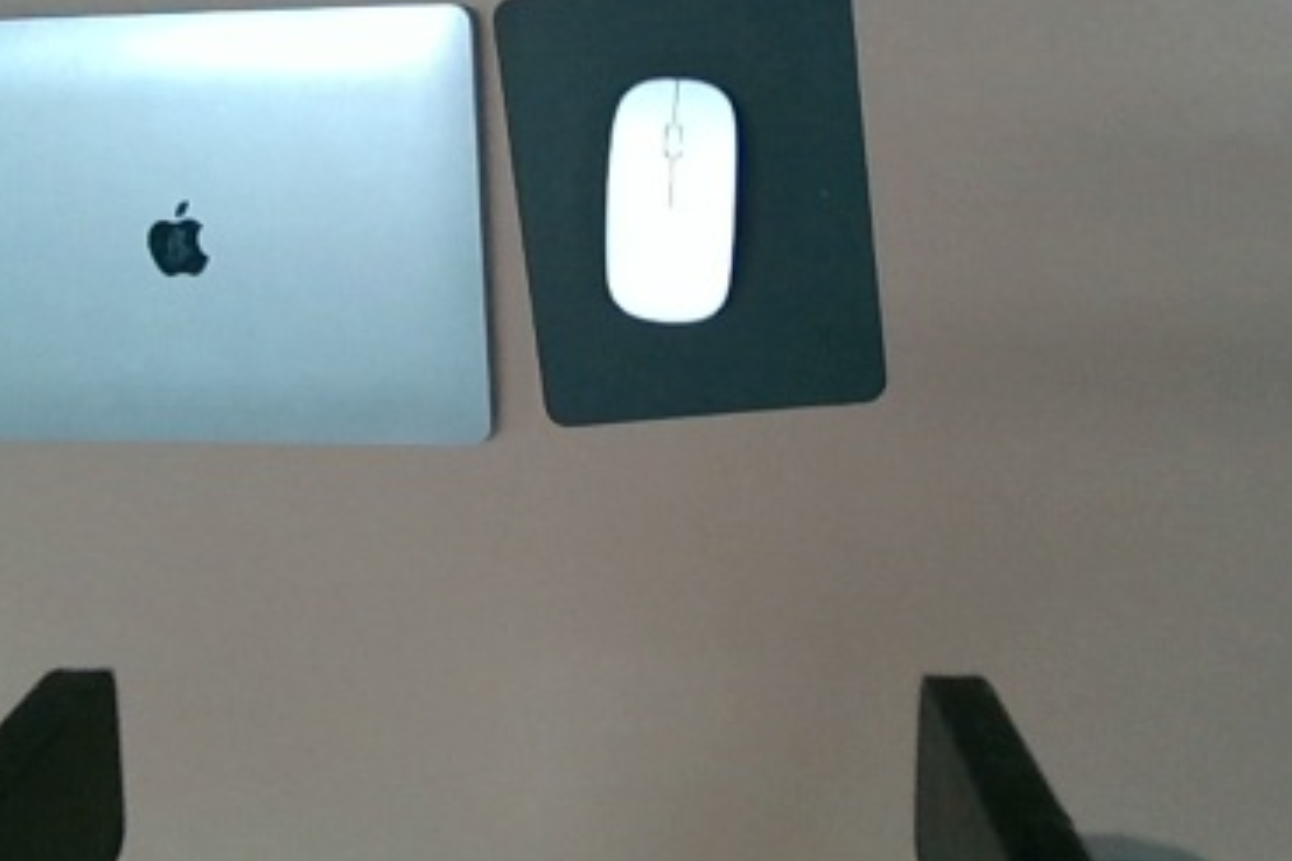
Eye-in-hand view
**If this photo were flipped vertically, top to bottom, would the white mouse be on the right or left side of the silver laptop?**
Right

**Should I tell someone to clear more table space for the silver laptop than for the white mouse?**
Yes

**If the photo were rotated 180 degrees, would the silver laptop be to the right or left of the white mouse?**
Right

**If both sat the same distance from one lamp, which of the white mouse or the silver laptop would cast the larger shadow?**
The silver laptop

